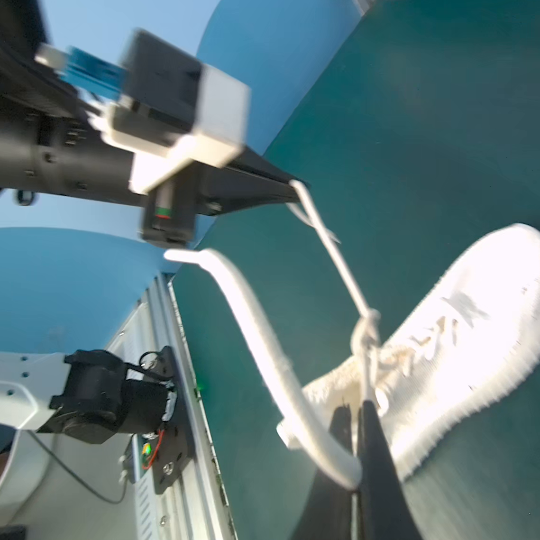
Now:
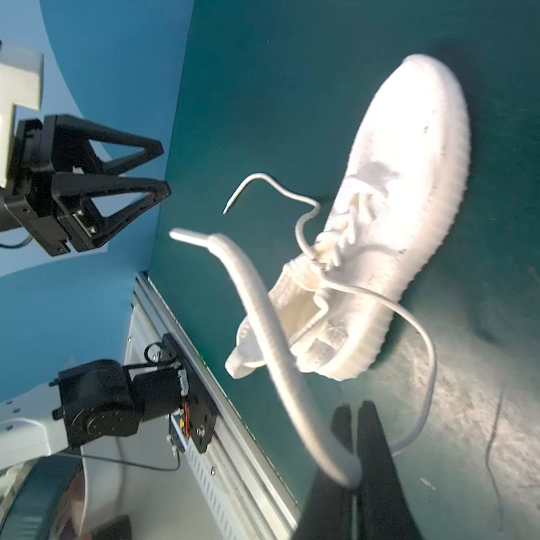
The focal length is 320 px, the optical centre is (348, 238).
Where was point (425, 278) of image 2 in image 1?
[480, 420]
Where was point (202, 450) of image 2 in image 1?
[159, 490]
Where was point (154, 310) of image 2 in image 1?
[162, 317]
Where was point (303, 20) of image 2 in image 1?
[417, 143]
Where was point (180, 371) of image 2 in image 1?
[170, 394]
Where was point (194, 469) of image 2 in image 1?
[139, 509]
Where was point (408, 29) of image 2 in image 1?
[515, 196]
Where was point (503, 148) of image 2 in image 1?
out of view
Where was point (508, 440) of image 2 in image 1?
out of view
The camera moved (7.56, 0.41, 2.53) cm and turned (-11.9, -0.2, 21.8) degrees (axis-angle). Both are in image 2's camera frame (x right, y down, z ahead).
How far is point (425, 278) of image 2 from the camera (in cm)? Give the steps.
Same point in image 1: (480, 420)
Lens distortion: small, but non-square pixels can throw off triangulation
Depth by eye ≈ 23.8 cm
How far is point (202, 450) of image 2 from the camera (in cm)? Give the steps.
Same point in image 1: (159, 490)
Lens distortion: small, but non-square pixels can throw off triangulation
Depth by eye ≈ 43.9 cm
